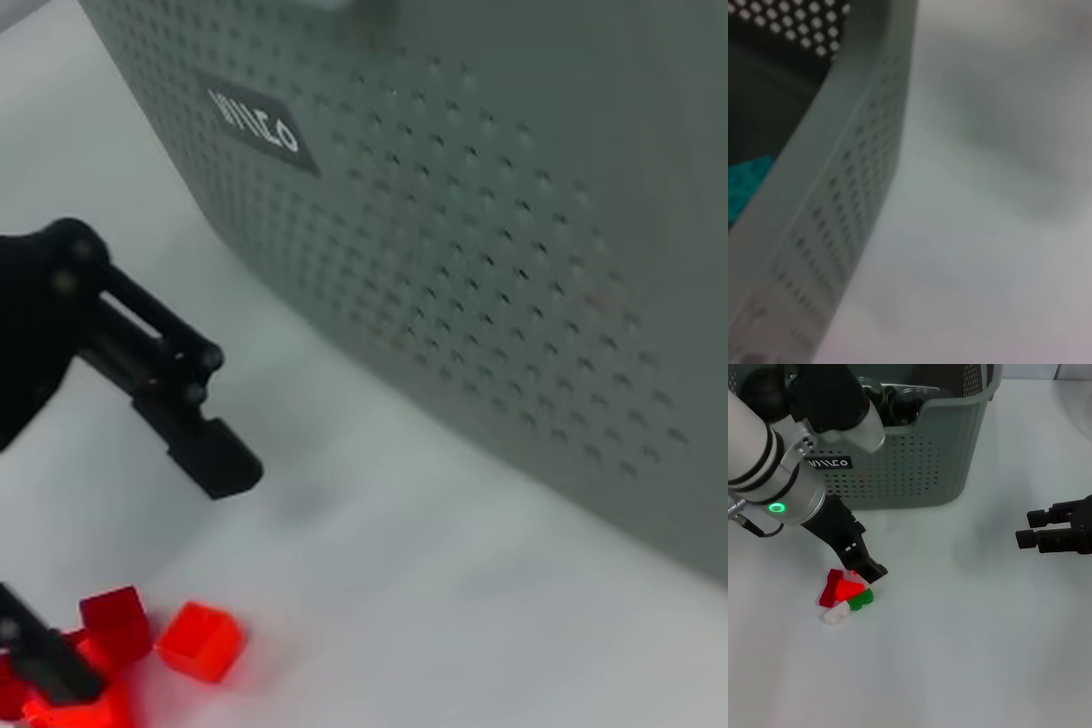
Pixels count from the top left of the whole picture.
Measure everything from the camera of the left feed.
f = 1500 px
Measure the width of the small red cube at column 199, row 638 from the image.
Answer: 2.0 cm
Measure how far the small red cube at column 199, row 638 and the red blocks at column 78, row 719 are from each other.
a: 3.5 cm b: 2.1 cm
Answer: a: 3.5 cm
